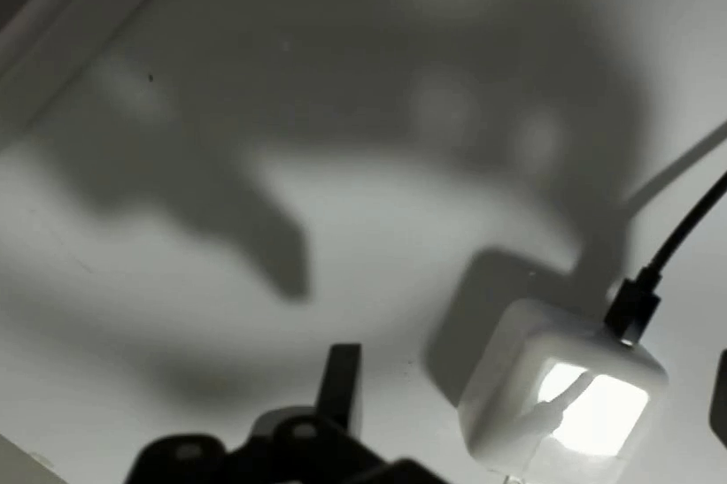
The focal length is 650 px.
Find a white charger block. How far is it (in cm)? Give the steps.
Location: (566, 386)
Endpoints: (479, 361), (638, 442)
Apparent span = √((638 − 479)² + (442 − 361)²) = 178 px
Real span ≈ 4.8 cm
Depth = focal length × real span ÷ apparent span = 650 × 4.8 ÷ 178 = 17.5 cm
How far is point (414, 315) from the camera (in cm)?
19.6
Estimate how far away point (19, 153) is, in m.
0.173
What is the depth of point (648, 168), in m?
0.185
